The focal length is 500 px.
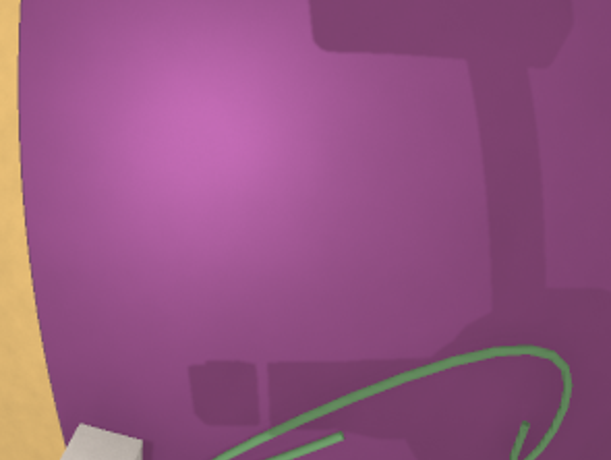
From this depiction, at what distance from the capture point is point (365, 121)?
13.7cm

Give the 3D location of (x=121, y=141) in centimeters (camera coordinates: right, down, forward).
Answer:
(-5.4, -2.7, 13.8)

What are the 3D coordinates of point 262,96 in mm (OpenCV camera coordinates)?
(-12, -37, 135)

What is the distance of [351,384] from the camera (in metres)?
0.16

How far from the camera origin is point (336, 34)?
0.13 m

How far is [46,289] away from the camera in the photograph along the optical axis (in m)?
0.15

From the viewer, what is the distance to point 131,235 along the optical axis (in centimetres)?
14.6

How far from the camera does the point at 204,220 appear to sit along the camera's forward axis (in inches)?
5.71

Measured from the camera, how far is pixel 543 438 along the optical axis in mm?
171

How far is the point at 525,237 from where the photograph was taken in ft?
0.48

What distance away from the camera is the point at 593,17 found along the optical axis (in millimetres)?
126
